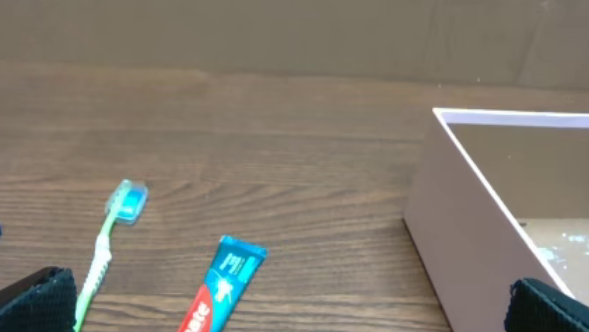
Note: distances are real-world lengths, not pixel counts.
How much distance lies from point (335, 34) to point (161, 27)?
223mm

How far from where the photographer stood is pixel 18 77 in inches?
21.28

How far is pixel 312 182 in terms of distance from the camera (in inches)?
16.29

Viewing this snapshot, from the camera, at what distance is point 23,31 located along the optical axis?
0.561 m

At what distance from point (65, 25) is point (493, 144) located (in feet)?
1.695

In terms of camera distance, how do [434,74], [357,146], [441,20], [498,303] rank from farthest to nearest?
[434,74] > [441,20] > [357,146] > [498,303]

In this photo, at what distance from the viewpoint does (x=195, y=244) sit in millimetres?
338

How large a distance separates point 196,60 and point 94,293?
0.375 metres

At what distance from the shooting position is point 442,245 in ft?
0.992

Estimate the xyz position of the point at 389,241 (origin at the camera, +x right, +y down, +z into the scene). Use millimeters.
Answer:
(74, 58, 359)

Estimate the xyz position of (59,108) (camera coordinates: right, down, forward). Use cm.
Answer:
(-25.6, -6.3, 48.7)

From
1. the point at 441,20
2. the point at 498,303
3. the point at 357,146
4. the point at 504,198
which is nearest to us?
the point at 498,303

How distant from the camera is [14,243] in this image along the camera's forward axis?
1.060 feet

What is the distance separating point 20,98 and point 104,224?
262 mm

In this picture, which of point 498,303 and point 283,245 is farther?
point 283,245

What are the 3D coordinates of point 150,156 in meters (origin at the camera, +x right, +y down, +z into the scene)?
(-0.135, -0.009, 0.426)

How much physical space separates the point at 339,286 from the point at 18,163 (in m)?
0.300

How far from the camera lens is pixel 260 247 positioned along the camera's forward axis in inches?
13.43

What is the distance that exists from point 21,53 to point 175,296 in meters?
0.457

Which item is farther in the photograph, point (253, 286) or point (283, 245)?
point (283, 245)

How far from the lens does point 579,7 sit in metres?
0.579

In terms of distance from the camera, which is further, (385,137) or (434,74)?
(434,74)

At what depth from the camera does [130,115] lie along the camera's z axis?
486mm
